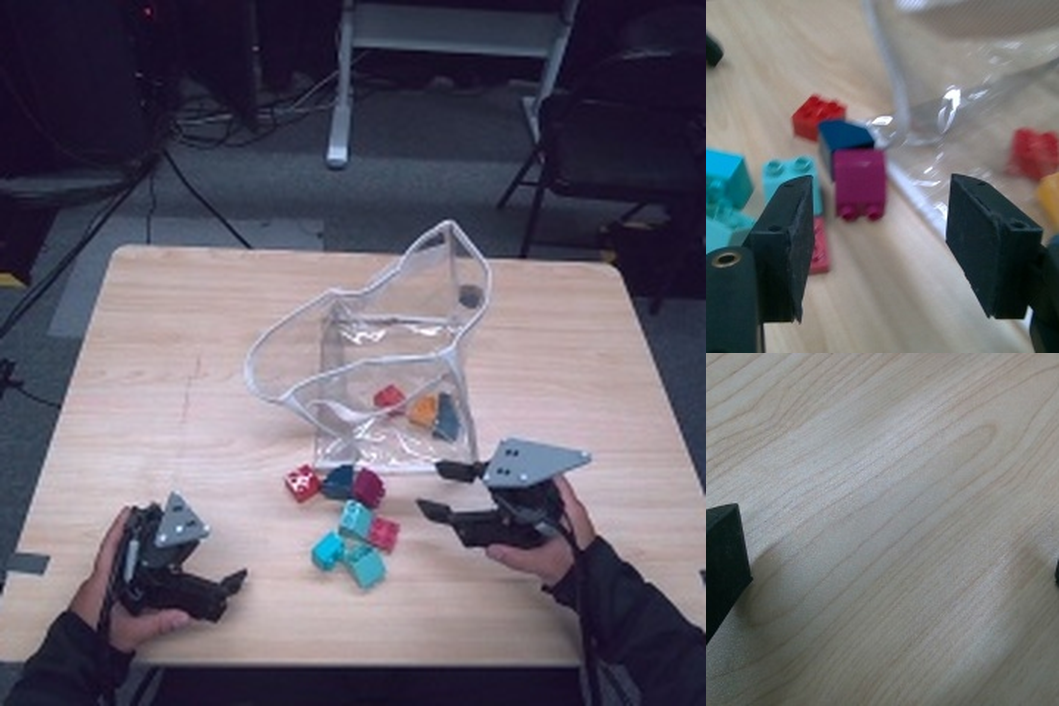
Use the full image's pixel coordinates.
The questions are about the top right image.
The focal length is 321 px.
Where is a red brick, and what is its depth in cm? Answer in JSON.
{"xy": [1036, 155], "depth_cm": 21.6}
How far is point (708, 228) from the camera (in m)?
0.161
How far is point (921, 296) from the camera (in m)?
0.172
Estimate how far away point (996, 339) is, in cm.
15.9
